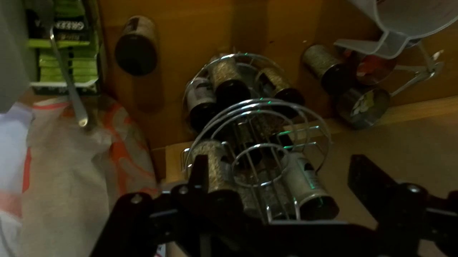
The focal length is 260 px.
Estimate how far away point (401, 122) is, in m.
0.505
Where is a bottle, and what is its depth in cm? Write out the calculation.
Position in the image: (233, 93)
Edge pixels: (213, 87), (240, 76)
Apparent size = sqrt((240 - 213)^2 + (87 - 76)^2) = 29 px
Real size: about 3.6 cm
Depth = focal length * real size / apparent size = 260 * 3.6 / 29 = 32.3 cm
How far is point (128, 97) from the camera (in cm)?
41.0
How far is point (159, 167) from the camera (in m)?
0.470
